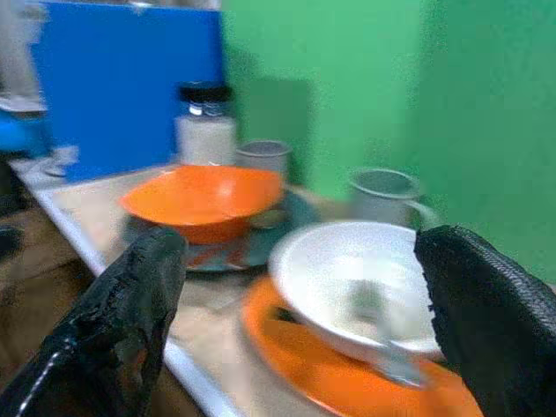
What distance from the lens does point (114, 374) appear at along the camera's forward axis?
6.3 centimetres

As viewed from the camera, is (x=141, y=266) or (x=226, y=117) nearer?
(x=141, y=266)

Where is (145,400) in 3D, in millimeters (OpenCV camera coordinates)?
(-27, 39, 72)

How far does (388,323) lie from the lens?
11.41 inches

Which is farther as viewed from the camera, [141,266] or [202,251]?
[202,251]

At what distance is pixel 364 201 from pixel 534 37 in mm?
210

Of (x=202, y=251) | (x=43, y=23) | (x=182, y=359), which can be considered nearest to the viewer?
(x=182, y=359)

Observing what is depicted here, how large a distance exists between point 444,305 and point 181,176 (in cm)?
45.4

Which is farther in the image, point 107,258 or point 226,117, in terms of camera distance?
point 226,117

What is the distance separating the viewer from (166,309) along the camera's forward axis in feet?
0.271

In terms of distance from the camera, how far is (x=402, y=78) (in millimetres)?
416

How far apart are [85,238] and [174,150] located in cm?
29.5

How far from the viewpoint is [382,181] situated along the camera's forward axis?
1.444 ft

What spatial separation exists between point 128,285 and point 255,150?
1.680ft

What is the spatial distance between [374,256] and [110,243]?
0.310m

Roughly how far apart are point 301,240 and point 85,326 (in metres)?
0.263

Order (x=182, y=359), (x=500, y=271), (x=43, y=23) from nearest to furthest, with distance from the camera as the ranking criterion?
1. (x=500, y=271)
2. (x=182, y=359)
3. (x=43, y=23)

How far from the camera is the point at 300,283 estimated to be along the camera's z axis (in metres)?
0.309

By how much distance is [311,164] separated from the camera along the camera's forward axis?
555mm

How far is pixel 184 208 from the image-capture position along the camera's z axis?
1.572 feet

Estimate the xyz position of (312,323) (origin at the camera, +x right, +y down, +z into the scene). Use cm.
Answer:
(2.4, 7.9, 24.6)

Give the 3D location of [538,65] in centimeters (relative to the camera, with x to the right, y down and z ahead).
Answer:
(23.5, -12.9, 31.9)

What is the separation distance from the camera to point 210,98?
602 millimetres
